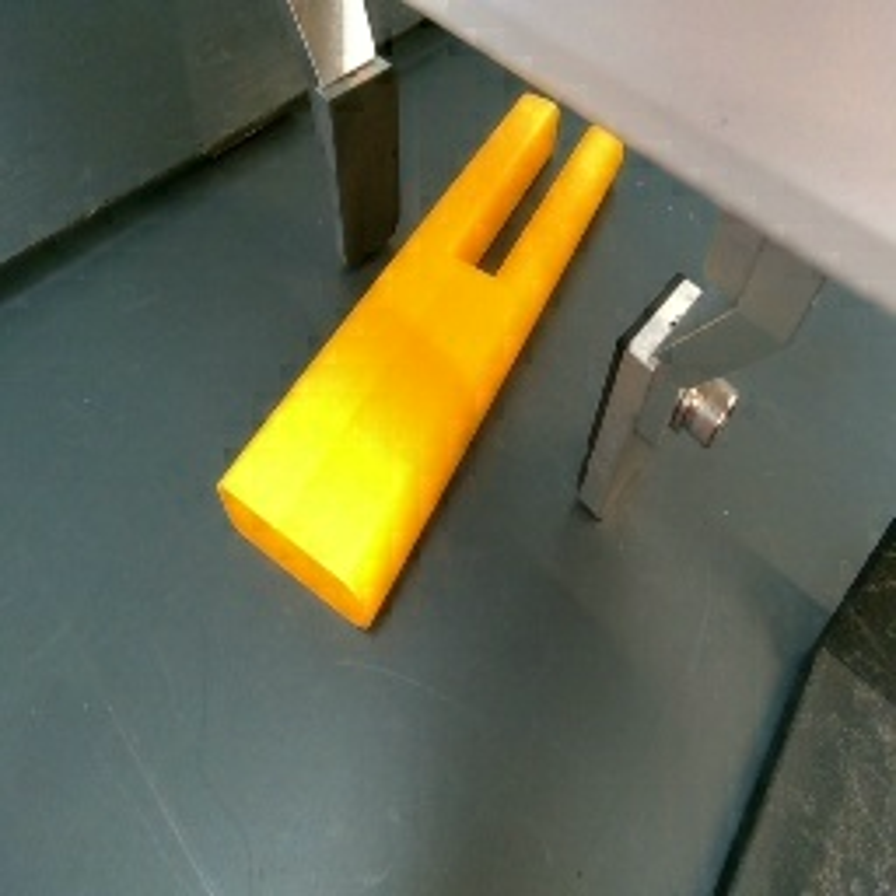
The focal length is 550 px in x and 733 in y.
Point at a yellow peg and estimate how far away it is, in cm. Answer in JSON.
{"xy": [341, 484], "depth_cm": 11.4}
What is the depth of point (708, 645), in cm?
11.4
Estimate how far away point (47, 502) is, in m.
0.129
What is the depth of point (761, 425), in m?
0.143
